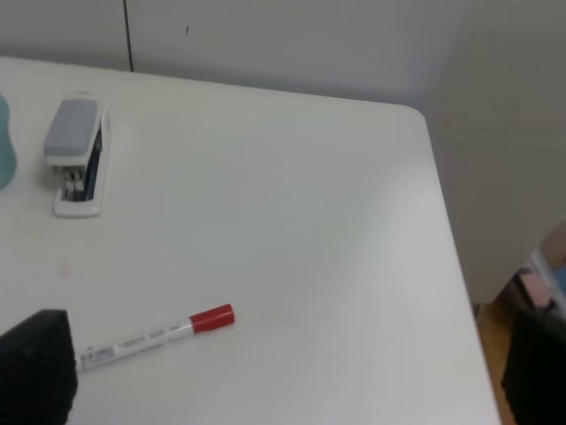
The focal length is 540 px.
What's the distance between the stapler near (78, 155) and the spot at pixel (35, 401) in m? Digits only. 0.444
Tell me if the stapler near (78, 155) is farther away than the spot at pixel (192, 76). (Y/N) N
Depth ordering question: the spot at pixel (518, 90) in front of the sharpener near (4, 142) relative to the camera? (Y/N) N
